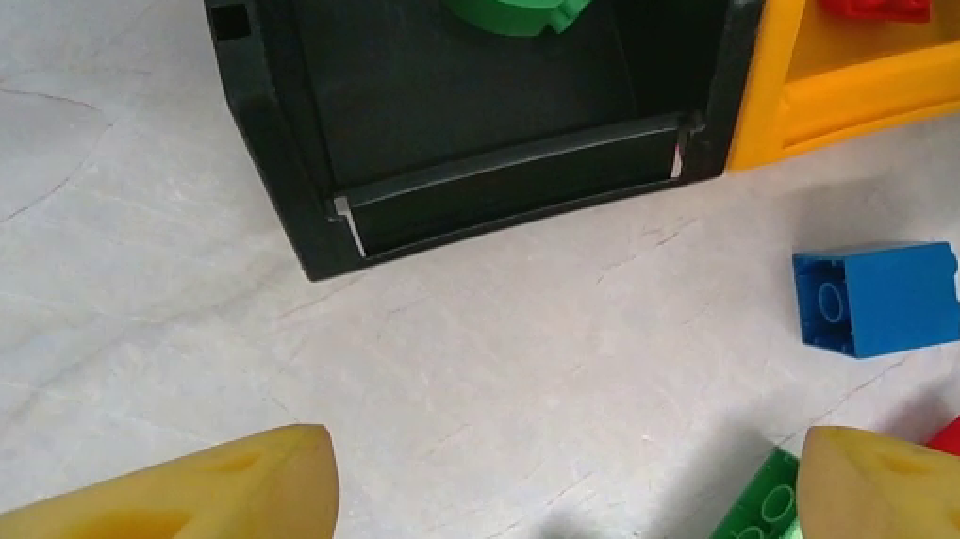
[request] Would the orange bin near (893, 80) need to be moved right to sit directly in line with the unmoving gripper? Reply YES or NO.
[reply] NO.
[request] Is the straight-line distance from the robot's fingertips to the black bin near (519, 196) more than 0.074m? Reply YES or NO.
[reply] YES.
[request] Hey, if I nudge the gripper 0.2m forward, are the fingertips going to end up past the orange bin near (893, 80)? Reply YES or NO.
[reply] YES.
